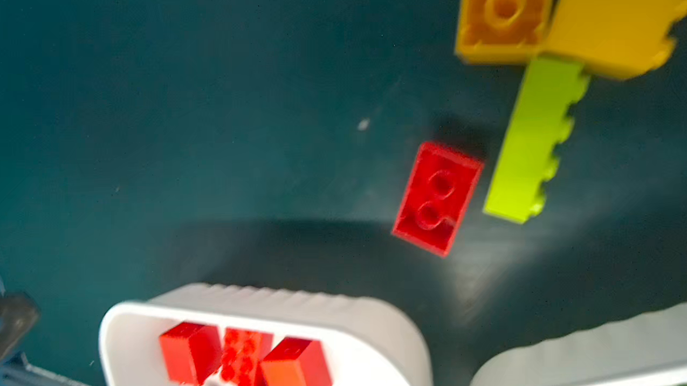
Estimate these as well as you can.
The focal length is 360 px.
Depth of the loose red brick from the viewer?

approximately 18.8 centimetres

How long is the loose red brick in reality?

approximately 4.9 centimetres

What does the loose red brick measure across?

approximately 3.2 centimetres

